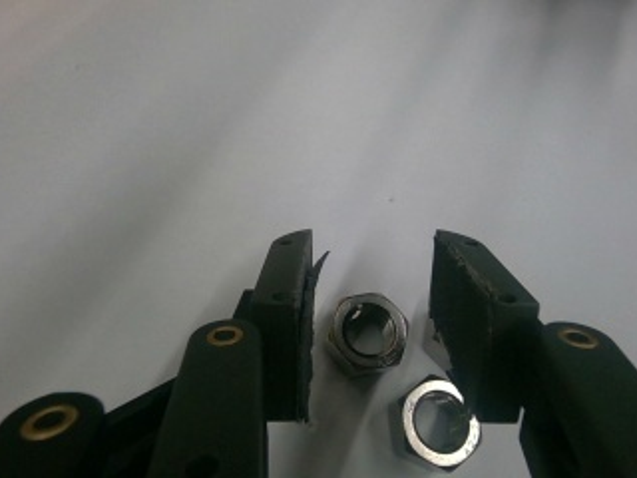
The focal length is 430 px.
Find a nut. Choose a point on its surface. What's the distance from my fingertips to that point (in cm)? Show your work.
Where the fingertips would meet: at (373, 267), depth ≈ 11.4 cm
Nut: at (367, 311), depth ≈ 12.2 cm
Ahead = object depth − fingertip depth = 12.2 − 11.4 = 0.8 cm
Right of the fingertips ≈ -0.1 cm
Down from the fingertips ≈ 1.3 cm
Distance = √(ahead² + right² + down²) = √(0.8² + (-0.1)² + 1.3²) = 1.5 cm
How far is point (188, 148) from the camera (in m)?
0.151
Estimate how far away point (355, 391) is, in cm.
12.1
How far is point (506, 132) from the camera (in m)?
0.178
